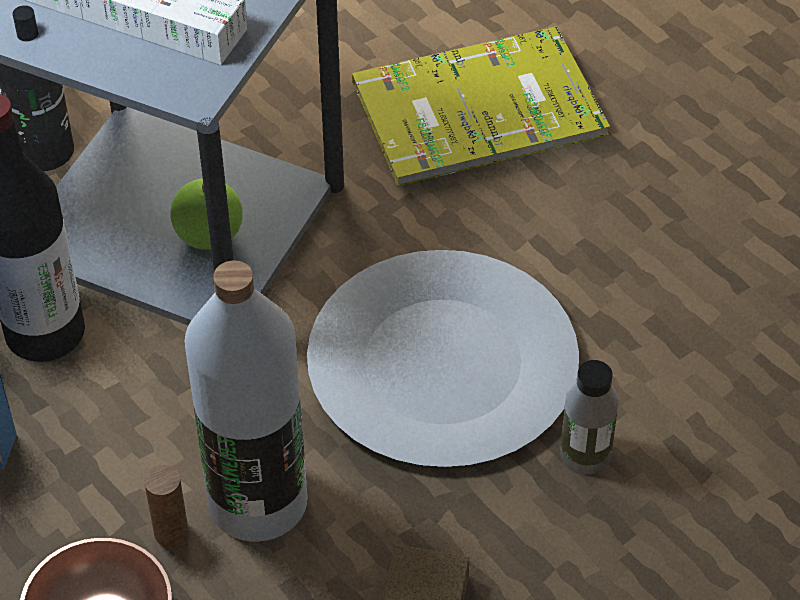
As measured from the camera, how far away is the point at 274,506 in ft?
5.592

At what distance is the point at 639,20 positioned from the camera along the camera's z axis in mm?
2149

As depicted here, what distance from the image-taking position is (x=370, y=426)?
5.912 ft

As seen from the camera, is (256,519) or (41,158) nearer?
(256,519)

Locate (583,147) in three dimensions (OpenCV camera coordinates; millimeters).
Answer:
(187, -155, 2033)

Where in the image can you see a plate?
(442, 358)

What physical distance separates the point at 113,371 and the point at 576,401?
44.2 cm

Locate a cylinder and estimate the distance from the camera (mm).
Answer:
[166, 505], 1686 mm

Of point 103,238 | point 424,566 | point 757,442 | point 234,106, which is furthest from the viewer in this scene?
point 234,106

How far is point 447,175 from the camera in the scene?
2009 millimetres

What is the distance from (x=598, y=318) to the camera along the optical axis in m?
1.893

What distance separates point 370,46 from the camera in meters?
2.127

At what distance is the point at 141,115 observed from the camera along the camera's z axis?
80.67 inches

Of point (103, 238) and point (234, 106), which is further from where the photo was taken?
point (234, 106)

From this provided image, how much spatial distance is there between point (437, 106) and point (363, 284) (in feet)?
0.810

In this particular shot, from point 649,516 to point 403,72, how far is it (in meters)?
0.581

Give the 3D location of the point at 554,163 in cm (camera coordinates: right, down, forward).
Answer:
(15.6, -13.8, 201.9)

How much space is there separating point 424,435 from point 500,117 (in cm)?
40.1

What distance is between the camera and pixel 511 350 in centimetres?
186.5
